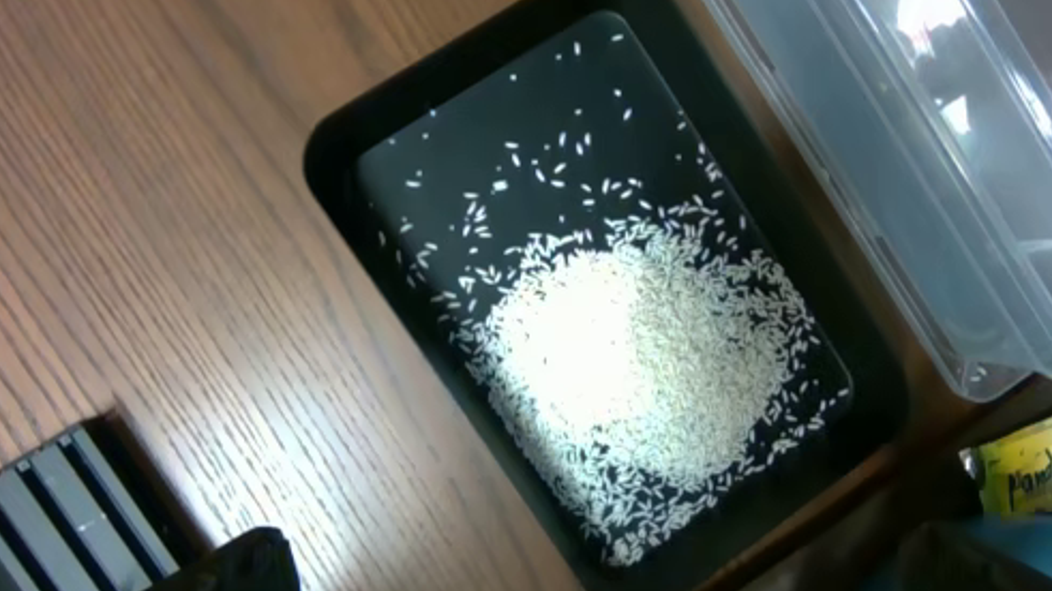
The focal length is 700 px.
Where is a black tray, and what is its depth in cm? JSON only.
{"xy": [440, 123], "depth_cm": 34.1}
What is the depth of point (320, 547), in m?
0.336
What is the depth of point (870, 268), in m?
0.375
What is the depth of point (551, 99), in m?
0.349
